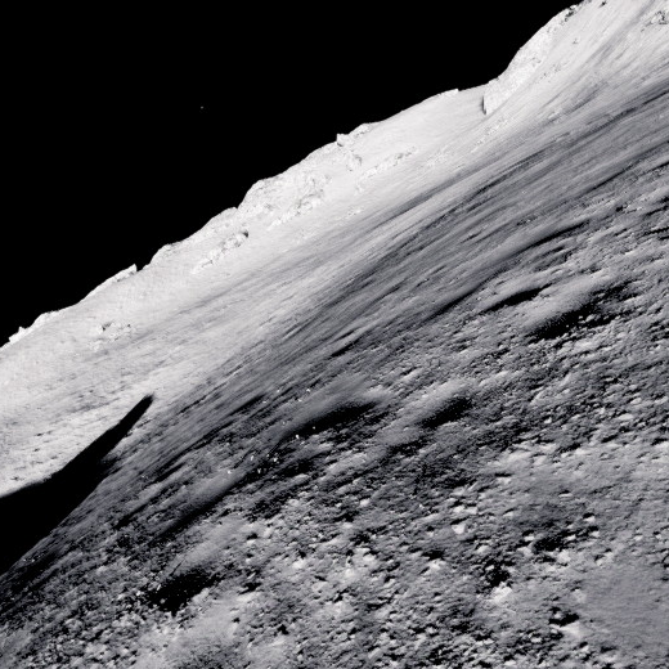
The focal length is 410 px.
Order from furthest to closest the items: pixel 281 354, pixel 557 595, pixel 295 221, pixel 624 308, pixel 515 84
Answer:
pixel 295 221, pixel 515 84, pixel 281 354, pixel 624 308, pixel 557 595

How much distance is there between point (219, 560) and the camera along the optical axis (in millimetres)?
3044

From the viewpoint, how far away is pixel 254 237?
73.8 meters

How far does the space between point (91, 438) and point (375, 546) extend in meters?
33.2

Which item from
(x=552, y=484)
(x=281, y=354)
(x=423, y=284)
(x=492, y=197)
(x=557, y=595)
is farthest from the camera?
(x=492, y=197)

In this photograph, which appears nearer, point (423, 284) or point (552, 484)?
point (552, 484)

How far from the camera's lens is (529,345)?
3587 millimetres

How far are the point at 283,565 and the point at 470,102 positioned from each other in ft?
269

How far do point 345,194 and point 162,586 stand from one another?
7049cm

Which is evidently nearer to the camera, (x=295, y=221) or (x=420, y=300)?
(x=420, y=300)

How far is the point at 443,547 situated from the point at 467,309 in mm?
3449

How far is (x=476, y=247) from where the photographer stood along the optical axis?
8.33 meters

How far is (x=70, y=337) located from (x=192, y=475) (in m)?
71.1

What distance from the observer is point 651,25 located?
3919 cm

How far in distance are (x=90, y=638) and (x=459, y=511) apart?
2888 millimetres

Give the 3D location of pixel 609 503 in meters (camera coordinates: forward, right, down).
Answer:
(1.88, 1.18, 0.72)

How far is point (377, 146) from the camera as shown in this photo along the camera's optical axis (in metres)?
75.2

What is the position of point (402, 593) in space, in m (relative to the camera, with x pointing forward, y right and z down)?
(1.97, 0.30, 1.19)

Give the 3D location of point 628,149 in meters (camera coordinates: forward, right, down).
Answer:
(8.99, 6.24, -3.96)

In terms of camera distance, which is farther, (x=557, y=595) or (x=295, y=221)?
(x=295, y=221)

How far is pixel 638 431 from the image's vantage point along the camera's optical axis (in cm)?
217

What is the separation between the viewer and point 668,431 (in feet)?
6.81

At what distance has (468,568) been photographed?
6.30 feet
